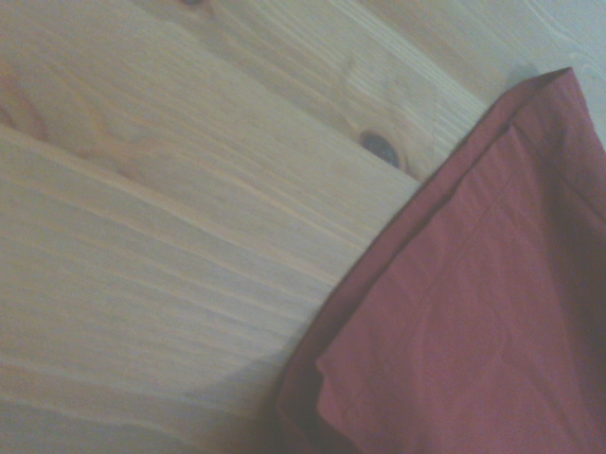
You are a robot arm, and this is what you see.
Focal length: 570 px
Q1. Say the depth of point (597, 247). Answer in cm. Number only.
A1. 27.2

Q2. Checking: how far is point (470, 357) from my camera right now in cm? Number only.
A2. 20.8

Q3. How far is point (470, 357) from the hem at (380, 274) in cm? Number only.
A3. 5.1

Q4. Verify: the hem at (380, 274) has smaller depth from the camera than point (535, 185).
A4. Yes.

Q5. Which object has the greater depth, point (446, 368) or point (217, 233)?
A5. point (446, 368)

Q6. Please report the distance between the lens and point (319, 261). Answer in cm. Number only.
A6. 17.4

